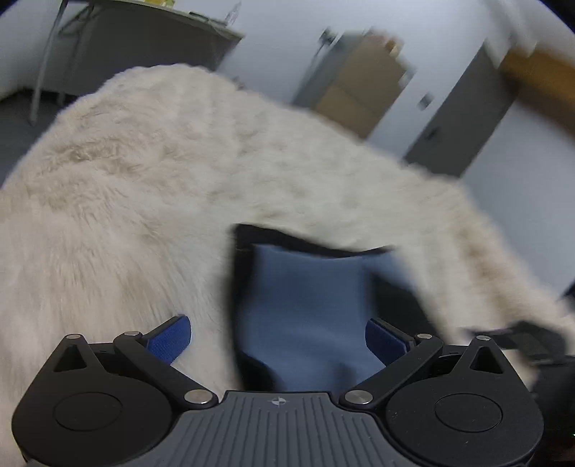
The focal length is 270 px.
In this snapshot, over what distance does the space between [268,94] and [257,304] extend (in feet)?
5.327

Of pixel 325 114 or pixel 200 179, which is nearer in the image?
pixel 200 179

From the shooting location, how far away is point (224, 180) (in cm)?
25.2

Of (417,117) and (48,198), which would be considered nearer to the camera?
(48,198)

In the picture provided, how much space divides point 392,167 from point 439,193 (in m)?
0.250

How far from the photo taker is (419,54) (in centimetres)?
129.3

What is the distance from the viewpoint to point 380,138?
1738 millimetres

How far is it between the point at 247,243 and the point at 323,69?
4.966 ft

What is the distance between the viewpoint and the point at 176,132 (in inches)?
10.52

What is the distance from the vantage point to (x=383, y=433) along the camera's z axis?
0.049 meters

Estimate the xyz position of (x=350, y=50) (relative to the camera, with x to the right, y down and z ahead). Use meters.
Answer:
(0.363, -1.040, 1.024)

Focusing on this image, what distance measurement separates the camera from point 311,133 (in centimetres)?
51.5

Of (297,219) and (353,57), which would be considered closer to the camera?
(297,219)

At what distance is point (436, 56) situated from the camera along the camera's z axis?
129.3 cm

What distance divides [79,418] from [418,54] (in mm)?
2186

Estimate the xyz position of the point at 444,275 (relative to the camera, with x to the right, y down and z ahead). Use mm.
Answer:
(263, 28, 368)

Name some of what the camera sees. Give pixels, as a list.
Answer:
- garment (306, 309)

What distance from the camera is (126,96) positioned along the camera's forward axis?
0.836 ft
